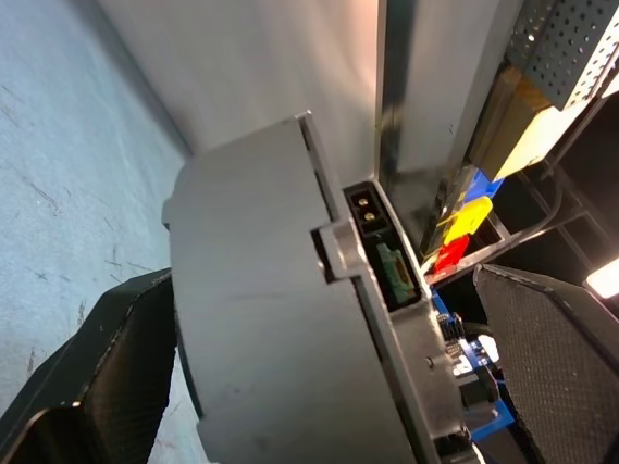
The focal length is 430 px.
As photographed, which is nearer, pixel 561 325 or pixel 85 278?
pixel 561 325

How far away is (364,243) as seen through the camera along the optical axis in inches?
3.62

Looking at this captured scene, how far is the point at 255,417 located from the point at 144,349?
2.5 centimetres

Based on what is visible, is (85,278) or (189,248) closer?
(189,248)

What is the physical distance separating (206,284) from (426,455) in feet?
0.143

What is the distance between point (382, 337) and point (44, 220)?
0.642 ft

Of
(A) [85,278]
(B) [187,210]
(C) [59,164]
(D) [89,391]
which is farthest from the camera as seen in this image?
(C) [59,164]

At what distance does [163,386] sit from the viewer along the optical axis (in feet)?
0.274

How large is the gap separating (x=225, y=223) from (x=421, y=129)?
799 mm

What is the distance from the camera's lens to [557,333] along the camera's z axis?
72 millimetres

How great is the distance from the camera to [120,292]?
0.255 ft

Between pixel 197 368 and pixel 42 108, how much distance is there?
0.264 m

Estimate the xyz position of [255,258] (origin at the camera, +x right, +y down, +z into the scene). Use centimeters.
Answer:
(-0.9, 0.5, 7.3)

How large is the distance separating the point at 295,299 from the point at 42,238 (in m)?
0.174

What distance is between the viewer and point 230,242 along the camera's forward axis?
75 millimetres

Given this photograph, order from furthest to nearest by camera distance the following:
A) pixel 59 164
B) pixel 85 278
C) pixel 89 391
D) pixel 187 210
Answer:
pixel 59 164
pixel 85 278
pixel 187 210
pixel 89 391

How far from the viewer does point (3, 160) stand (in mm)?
193

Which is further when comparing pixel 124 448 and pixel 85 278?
pixel 85 278

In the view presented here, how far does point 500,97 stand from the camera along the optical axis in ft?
2.221

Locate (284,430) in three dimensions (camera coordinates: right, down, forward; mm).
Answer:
(-4, 31, 65)

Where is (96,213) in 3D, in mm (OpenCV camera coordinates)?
(-135, -12, 266)

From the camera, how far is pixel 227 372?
0.220 feet

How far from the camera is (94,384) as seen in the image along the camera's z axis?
0.060 m
